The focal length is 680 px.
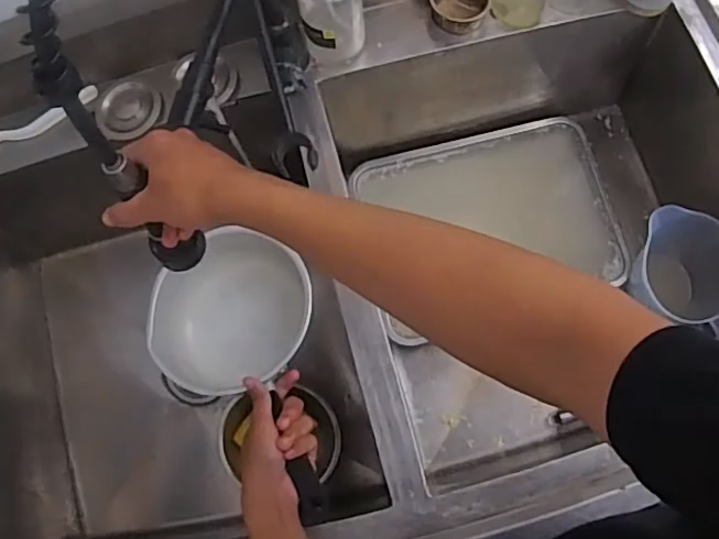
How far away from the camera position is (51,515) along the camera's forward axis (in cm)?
87.6

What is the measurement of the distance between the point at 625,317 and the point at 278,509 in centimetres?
42.4

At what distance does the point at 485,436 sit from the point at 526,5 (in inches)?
24.14

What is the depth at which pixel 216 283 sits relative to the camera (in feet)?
2.609

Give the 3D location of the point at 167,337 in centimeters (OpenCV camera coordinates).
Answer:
(-22.0, 8.1, 75.8)

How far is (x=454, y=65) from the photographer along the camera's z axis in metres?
0.886

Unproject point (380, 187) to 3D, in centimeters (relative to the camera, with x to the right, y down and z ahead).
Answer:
(3.2, -12.4, 102.0)

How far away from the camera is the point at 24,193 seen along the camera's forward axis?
3.151 feet

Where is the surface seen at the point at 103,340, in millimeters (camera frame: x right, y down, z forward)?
(-470, 139, 1183)

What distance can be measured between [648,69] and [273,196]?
0.758 meters

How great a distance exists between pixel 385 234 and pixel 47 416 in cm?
82.3

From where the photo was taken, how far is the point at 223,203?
1.489ft

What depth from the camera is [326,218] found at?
16.11 inches

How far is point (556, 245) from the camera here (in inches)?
38.59

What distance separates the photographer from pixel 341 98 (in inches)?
33.94

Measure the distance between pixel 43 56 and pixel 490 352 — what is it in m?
0.311

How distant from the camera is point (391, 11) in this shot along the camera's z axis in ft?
2.692
